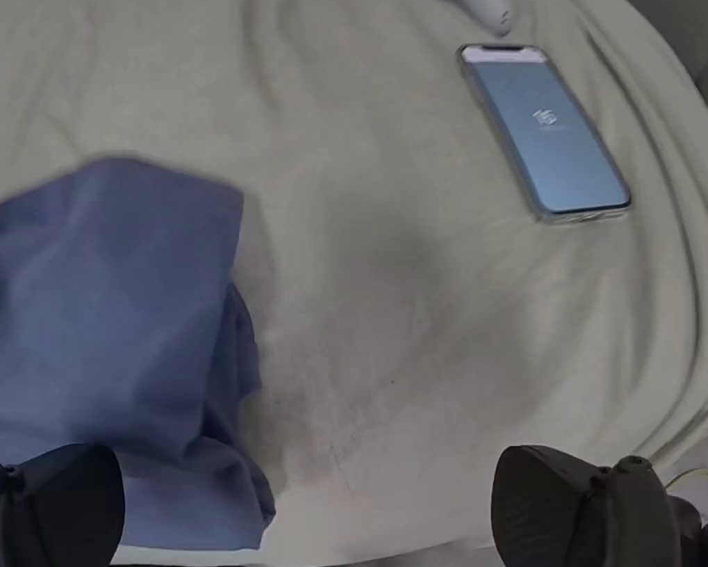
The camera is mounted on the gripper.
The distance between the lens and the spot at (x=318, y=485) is 14.9cm.
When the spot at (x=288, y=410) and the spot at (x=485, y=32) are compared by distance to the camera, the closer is the spot at (x=288, y=410).
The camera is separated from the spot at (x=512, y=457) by 11.9cm.
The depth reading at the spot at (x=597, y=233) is 19.3cm.
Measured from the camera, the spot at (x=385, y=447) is 15.3cm away.
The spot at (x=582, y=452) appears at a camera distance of 15.6cm.
